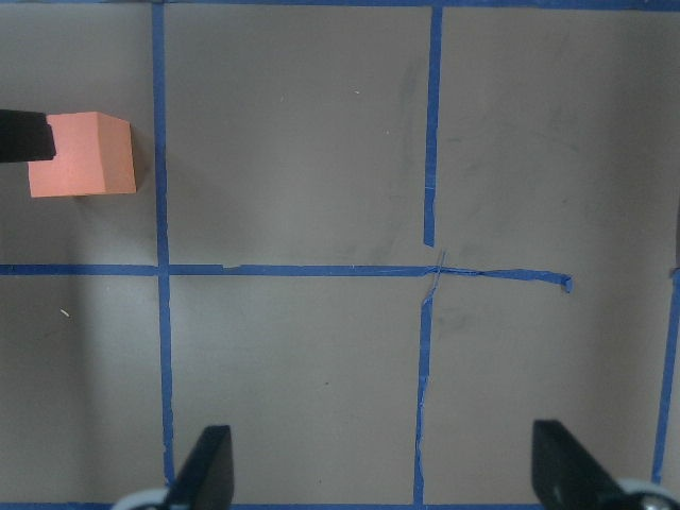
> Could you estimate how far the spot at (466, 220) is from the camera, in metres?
0.451 m
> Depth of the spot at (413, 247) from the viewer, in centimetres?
45.3 cm
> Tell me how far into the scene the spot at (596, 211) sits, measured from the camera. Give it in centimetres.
45.2 cm
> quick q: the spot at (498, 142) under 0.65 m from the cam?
yes
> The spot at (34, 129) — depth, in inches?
10.8 in
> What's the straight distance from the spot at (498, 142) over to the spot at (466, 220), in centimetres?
7.4 cm
